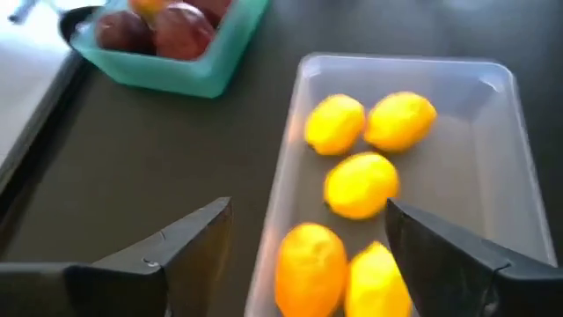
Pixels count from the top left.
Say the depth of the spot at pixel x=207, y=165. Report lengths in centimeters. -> 31.4 centimeters.
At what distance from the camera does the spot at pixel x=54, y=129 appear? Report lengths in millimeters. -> 368 millimeters.
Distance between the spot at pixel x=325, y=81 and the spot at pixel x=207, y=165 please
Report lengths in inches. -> 6.2 inches.
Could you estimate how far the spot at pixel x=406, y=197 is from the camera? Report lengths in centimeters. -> 26.8 centimeters.
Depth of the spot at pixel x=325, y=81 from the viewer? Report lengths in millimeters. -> 302 millimeters.
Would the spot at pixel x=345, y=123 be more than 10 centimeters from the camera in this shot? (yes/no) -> Yes.
